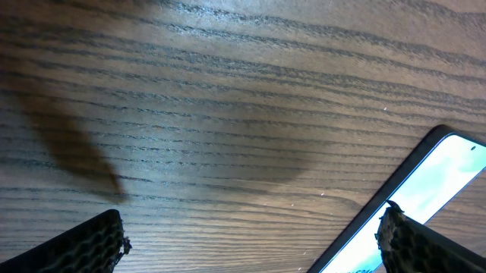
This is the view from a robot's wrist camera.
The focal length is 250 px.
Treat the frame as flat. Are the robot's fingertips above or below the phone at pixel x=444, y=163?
In the frame, the robot's fingertips are below the phone at pixel x=444, y=163.
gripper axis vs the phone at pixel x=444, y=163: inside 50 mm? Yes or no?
no
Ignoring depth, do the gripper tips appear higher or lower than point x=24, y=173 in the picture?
In the picture, the gripper tips appear lower than point x=24, y=173.
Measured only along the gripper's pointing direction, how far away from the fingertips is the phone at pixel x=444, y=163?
The phone at pixel x=444, y=163: 6.2 cm.
